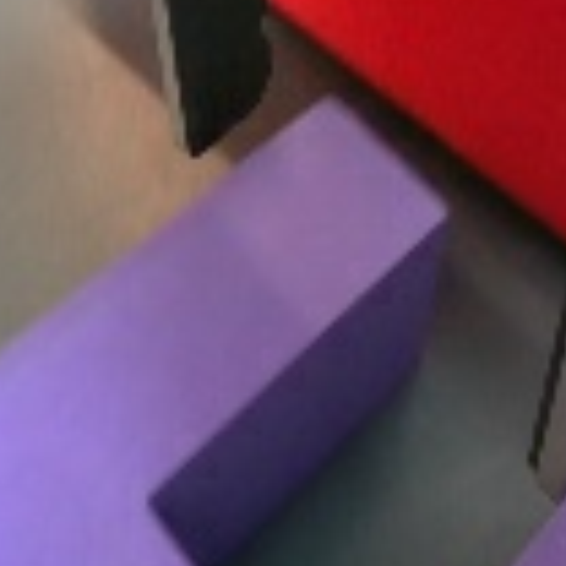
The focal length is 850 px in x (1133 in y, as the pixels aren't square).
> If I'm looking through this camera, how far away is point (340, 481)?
Estimated at 6.1 inches.
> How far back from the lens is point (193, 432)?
About 4.8 inches from the camera.
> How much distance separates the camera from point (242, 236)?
Roughly 5.6 inches from the viewpoint.
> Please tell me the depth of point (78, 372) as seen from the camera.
Estimated at 5.0 inches.
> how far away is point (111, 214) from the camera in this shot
The camera is 7.3 inches from point (111, 214).
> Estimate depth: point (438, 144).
Depth: 7.9 inches.
